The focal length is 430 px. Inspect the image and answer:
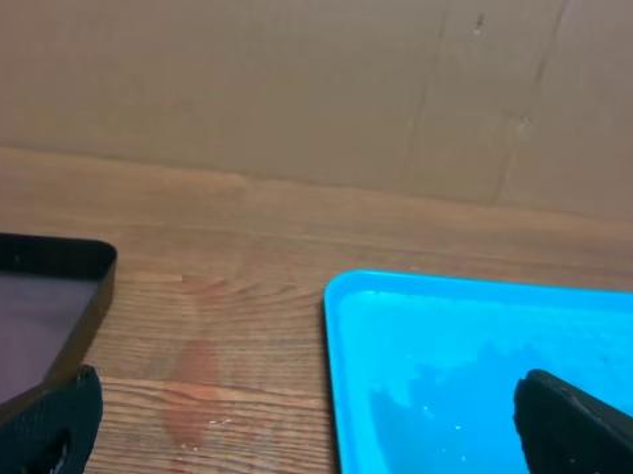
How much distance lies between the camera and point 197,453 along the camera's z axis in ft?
0.824

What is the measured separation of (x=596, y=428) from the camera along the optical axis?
7.1 centimetres

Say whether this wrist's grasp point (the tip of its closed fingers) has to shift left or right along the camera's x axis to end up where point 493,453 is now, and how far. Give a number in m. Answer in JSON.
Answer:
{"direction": "right", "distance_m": 0.118}

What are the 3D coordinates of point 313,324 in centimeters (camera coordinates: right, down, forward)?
(-0.3, 7.4, 36.1)

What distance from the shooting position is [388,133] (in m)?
0.593

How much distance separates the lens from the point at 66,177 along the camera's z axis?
1.750ft

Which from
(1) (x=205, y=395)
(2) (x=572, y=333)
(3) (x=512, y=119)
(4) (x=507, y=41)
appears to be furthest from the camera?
(3) (x=512, y=119)

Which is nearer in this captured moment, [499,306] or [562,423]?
[562,423]

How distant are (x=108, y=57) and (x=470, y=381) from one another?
21.88 inches

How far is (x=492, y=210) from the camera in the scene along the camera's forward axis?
624 millimetres

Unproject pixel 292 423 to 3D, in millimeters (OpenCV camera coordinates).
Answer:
(-16, 122, 278)

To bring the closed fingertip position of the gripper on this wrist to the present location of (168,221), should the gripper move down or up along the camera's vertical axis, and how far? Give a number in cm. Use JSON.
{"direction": "up", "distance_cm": 5.1}

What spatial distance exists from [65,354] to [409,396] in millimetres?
232

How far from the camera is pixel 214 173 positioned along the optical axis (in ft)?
1.981

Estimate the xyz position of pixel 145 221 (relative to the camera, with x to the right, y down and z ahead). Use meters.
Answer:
(-0.187, -0.017, 0.465)

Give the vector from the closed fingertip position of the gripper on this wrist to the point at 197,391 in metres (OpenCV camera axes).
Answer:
(-0.078, 0.071, 0.193)

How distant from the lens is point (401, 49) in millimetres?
541

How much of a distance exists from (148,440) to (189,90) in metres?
0.447

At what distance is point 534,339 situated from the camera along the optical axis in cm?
38.4

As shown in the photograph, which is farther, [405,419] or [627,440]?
[405,419]

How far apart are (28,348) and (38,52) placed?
1.399 feet

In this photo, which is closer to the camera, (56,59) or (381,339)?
(381,339)

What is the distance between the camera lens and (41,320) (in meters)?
0.314

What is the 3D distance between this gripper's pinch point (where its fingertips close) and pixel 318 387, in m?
0.223

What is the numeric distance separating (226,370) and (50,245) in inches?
7.02

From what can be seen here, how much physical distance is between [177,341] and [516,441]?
0.250 metres

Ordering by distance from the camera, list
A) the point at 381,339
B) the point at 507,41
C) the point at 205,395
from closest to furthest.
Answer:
the point at 205,395 < the point at 381,339 < the point at 507,41
